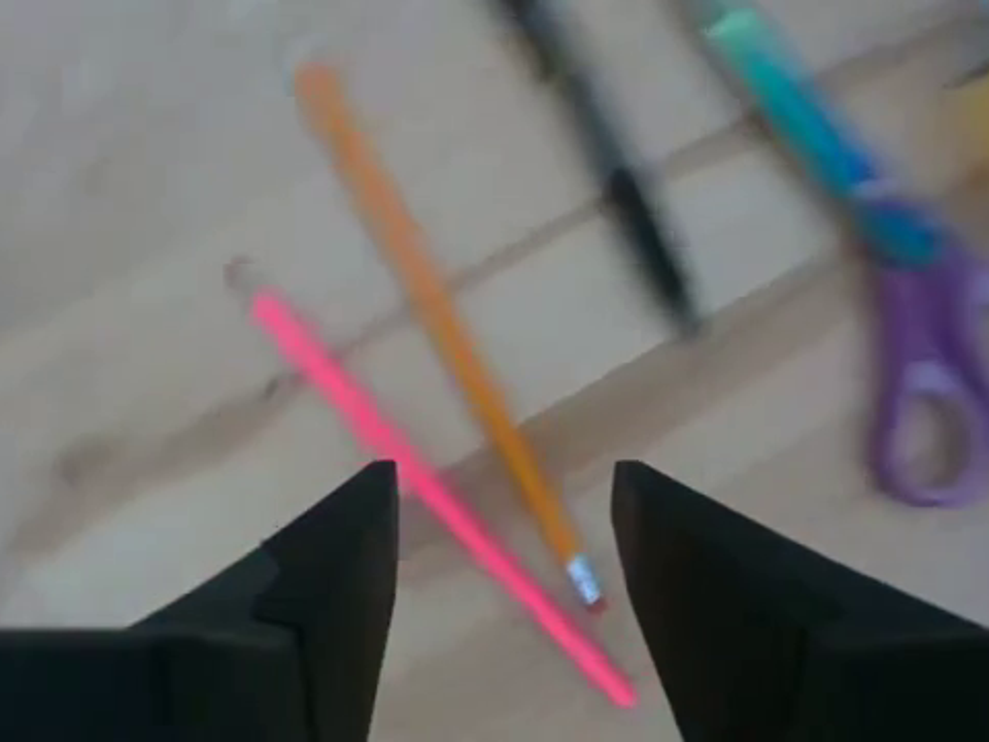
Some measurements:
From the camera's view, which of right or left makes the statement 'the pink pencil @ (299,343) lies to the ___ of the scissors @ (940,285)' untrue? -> right
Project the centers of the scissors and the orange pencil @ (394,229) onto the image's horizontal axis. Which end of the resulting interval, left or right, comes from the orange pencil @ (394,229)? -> left
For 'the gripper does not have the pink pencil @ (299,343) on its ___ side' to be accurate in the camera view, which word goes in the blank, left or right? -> right
